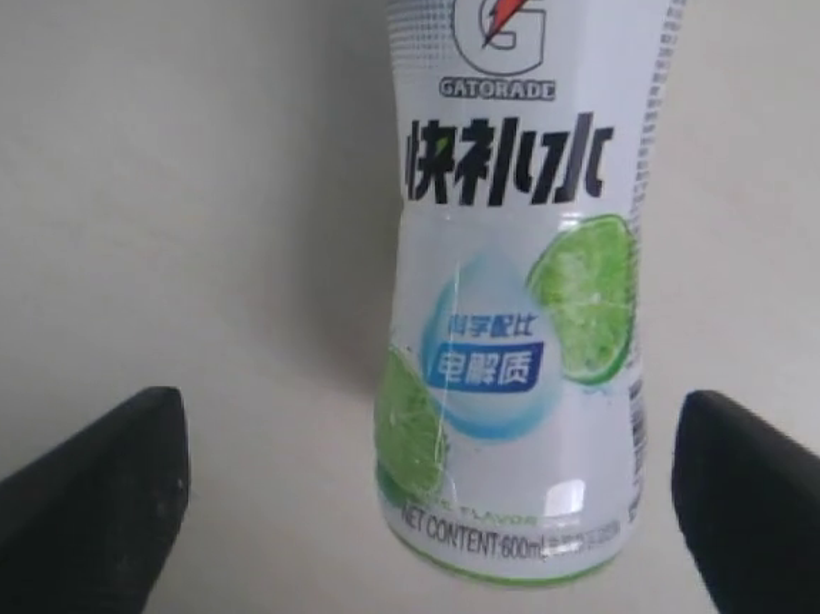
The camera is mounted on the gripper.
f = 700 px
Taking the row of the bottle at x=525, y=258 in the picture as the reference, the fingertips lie below it.
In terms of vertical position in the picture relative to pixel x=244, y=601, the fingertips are further up.
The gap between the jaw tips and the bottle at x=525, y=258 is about 4.4 centimeters.
